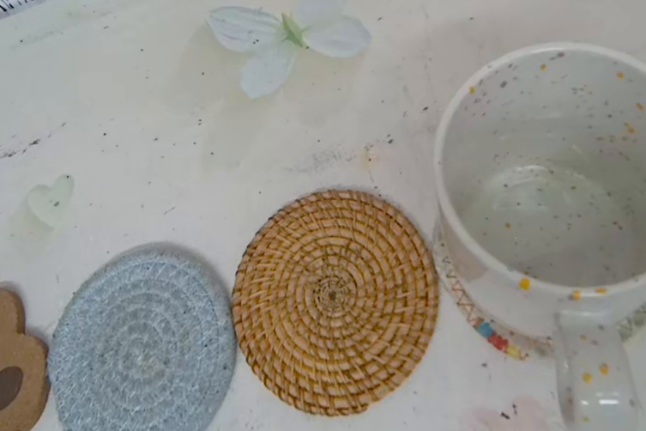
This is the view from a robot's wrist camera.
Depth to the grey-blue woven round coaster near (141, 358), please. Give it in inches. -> 11.9 in
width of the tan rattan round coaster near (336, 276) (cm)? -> 10.5 cm
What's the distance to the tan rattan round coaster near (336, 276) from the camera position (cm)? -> 30.0 cm
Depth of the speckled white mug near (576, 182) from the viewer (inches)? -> 11.1 in
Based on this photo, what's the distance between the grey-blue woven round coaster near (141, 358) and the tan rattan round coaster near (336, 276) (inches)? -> 4.3 in
